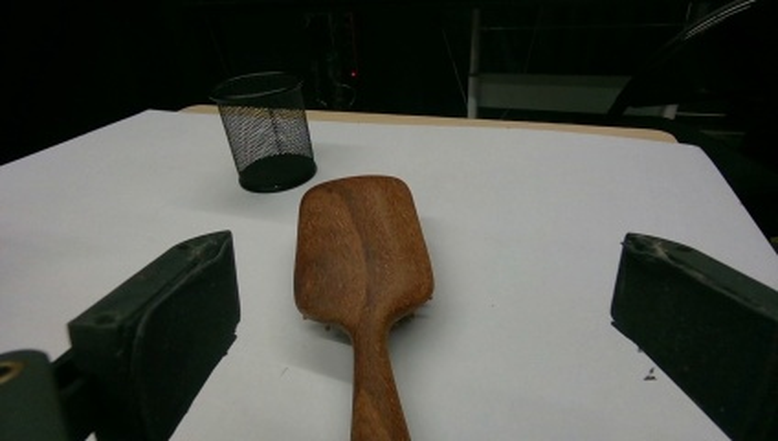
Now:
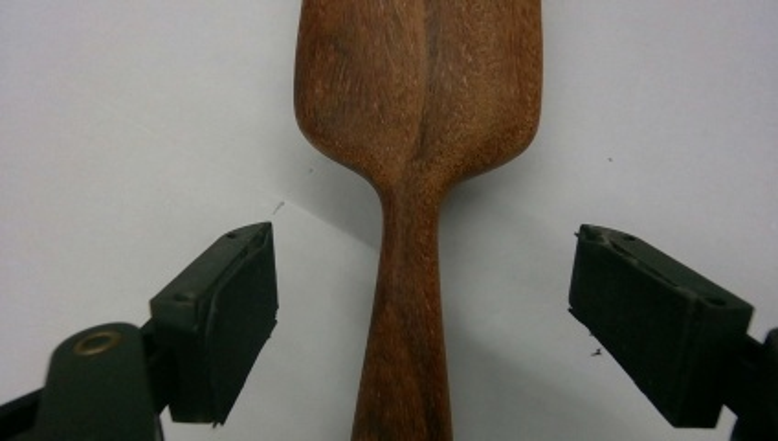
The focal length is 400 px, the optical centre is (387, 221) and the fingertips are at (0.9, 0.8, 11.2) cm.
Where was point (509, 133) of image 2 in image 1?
[416, 287]
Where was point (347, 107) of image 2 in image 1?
[325, 289]
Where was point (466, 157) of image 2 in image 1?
[394, 301]
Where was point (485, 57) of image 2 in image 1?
[395, 255]
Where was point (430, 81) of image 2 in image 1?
[368, 269]
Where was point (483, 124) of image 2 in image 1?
[400, 284]
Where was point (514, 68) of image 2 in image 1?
[412, 258]
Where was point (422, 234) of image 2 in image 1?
[376, 345]
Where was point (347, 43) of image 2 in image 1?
[322, 261]
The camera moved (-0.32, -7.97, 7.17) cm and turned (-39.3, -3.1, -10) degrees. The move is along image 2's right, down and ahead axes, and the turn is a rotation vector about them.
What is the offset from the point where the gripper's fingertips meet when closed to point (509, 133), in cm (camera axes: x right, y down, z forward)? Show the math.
In image 1: (416, 287)
Lens distortion: small
Without the rotation = (416, 287) rotated by (39.3, 3.1, 10) degrees = (458, -1)
Parallax in y = -1 - 133 = -134 px
Pixels from centre = -1 - 221 = -222 px
Depth = (focal length · move down - pixels from centre · move ahead) / parallax = (400 · (-7.97) - (-222) · 7.17) / (-134) = (-3188 - (-1591.74)) / (-134) = -1596.26 / (-134) = 11.9 cm
Right of the camera = (x - centre x) · depth / focal length = (509 - 387) · 11.9 / 400 = 3.6 cm
Down from the camera = (y - centre y) · depth / focal length = (133 - 221) · 11.9 / 400 = -2.6 cm
From the fingertips = (right, down, depth) - fingertips = (3.6, -2.6, 11.9) - (0.9, 0.8, 11.2) = (2.7, -3.4, 0.7) cm
Is that point where the fingertips would close? no
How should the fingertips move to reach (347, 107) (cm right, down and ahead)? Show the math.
In image 1: (325, 289)
Lens distortion: small
Without the rotation = (325, 289) rotated by (39.3, 3.1, 10) degrees = (355, -17)
Parallax in y = -17 - 107 = -124 px
Pixels from centre = -17 - 221 = -238 px
Depth = (focal length · move down - pixels from centre · move ahead) / parallax = (400 · (-7.97) - (-238) · 7.17) / (-124) = (-3188 - (-1706.46)) / (-124) = -1481.54 / (-124) = 11.9 cm
Right of the camera = (x - centre x) · depth / focal length = (347 - 387) · 11.9 / 400 = -1.2 cm
Down from the camera = (y - centre y) · depth / focal length = (107 - 221) · 11.9 / 400 = -3.4 cm
From the fingertips = (right, down, depth) - fingertips = (-1.2, -3.4, 11.9) - (0.9, 0.8, 11.2) = (-2.1, -4.2, 0.7) cm
Is that point where the fingertips would close? no
